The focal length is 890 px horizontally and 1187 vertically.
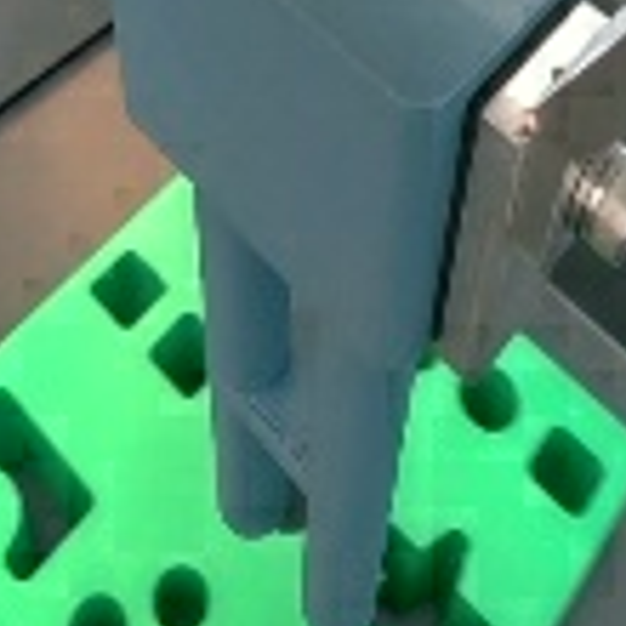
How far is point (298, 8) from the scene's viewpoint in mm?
119

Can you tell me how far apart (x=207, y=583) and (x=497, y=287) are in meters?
0.234

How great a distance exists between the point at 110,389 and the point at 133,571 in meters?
0.064

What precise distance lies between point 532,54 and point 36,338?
0.997ft

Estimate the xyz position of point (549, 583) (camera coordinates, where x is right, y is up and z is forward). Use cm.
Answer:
(9.3, -8.0, 35.1)

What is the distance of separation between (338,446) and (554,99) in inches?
3.36

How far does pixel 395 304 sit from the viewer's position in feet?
0.442

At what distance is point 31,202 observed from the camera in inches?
18.98

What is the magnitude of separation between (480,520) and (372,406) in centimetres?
20.0

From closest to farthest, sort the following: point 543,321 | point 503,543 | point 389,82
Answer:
1. point 389,82
2. point 503,543
3. point 543,321

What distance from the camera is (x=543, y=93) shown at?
11.2cm

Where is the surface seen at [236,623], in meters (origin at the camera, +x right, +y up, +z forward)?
(-0.029, -0.087, 0.331)

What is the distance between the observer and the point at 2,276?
0.457 meters

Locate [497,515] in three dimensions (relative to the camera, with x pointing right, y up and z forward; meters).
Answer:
(0.075, -0.062, 0.363)

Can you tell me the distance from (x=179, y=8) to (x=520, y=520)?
0.874 ft

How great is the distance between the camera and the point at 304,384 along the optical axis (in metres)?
0.199

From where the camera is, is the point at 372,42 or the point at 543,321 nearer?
the point at 372,42

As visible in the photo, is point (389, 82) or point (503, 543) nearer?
point (389, 82)

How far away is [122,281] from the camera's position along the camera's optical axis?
1.354ft

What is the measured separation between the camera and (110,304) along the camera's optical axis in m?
0.413

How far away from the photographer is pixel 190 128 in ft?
0.499

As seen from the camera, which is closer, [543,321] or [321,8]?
[321,8]

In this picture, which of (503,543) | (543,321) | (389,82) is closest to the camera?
(389,82)
